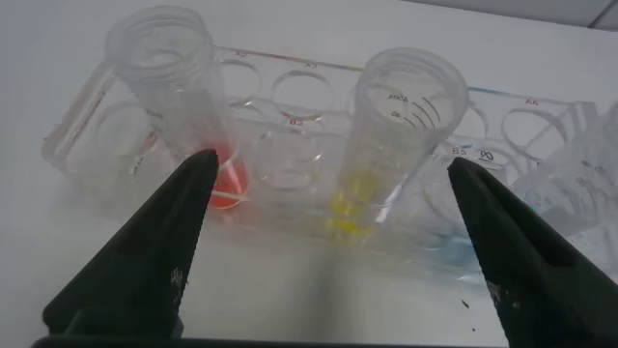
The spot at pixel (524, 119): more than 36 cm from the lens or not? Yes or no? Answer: no
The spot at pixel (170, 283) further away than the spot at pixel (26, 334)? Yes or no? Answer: no
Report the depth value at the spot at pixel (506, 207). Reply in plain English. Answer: It's about 9.1 cm away.
